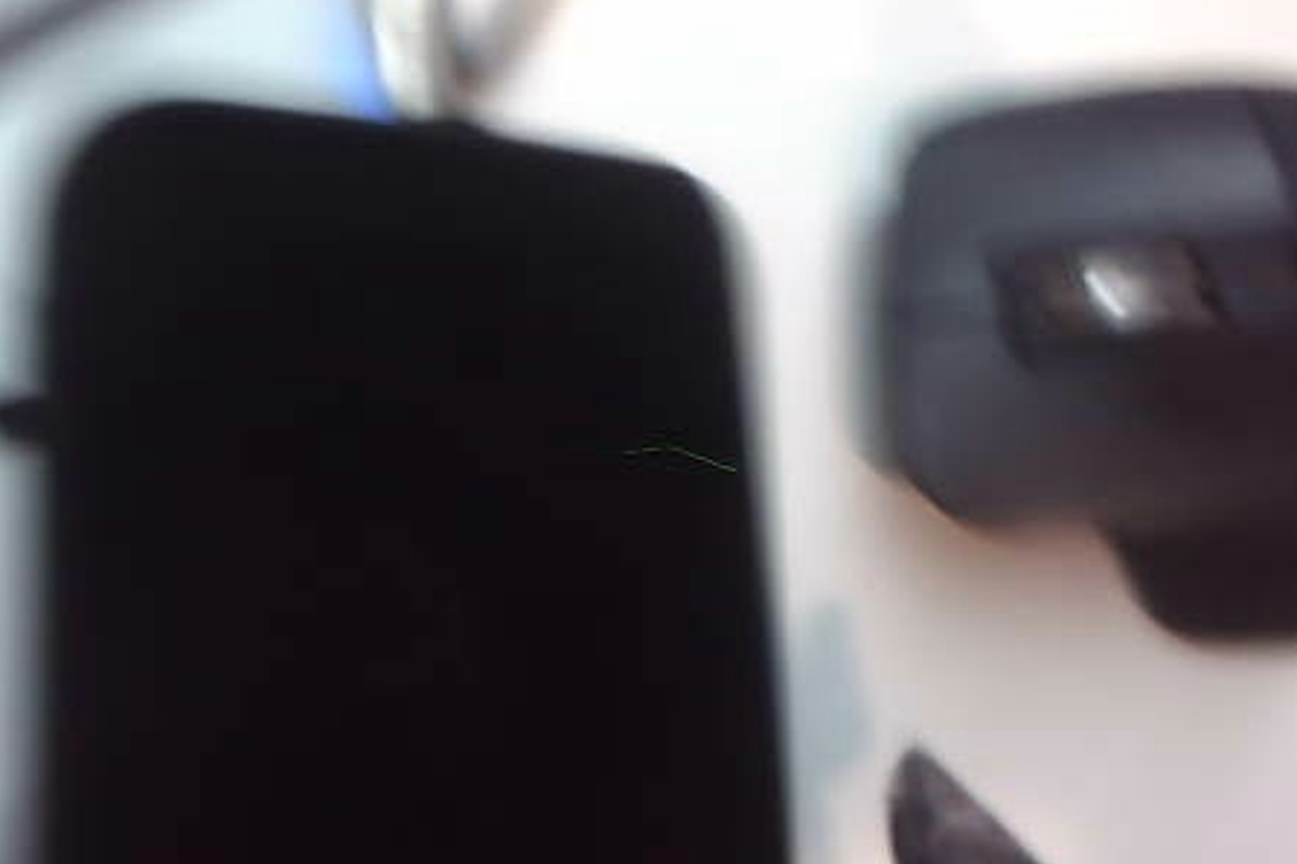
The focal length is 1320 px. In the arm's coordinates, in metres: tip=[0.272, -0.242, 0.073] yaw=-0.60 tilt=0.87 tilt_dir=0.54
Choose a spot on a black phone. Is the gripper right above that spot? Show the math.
Black phone: at (408, 638)
Where the gripper would land: (265, 774)
Gap right in the picture ≈ 0.013 m
Gap up in the picture ≈ 0.013 m
Picture right, in the arm's axes = (cos(yaw), sin(yaw)) = (cos(-0.60), sin(-0.60)) = (0.825, -0.565)
Picture up, in the arm's axes = (-sin(yaw), cos(yaw)) = (0.565, 0.825)
Move = gap right × picture right + gap up × picture up = 0.013 × (0.825, -0.565) + 0.013 × (0.565, 0.825) = (0.018, 0.003) m
Target = tip + move = (0.272, -0.242) + (0.018, 0.003) = (0.290, -0.239) m
Length of the move = √(0.018² + 0.003²) = 0.018 m
Lined up (within 0.02 m)? 0.018 < 0.02, so yes
